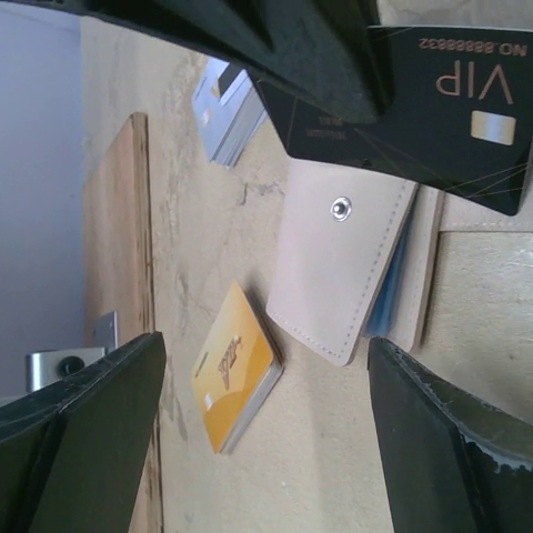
If something struck the black VIP card at 448,139 on its right as seen in the photo, would the black VIP card at 448,139 move toward the edge or the middle of the frame?
a: the middle
b: the edge
-> a
If the beige card holder at 347,204 swapped spots with whatever lies at the centre of the frame, would the centre item head left or right?
a: left
b: right
-> b
If I poke the beige card holder at 347,204 on its right side, will it slide toward the centre of the photo?
a: no
b: yes
-> b
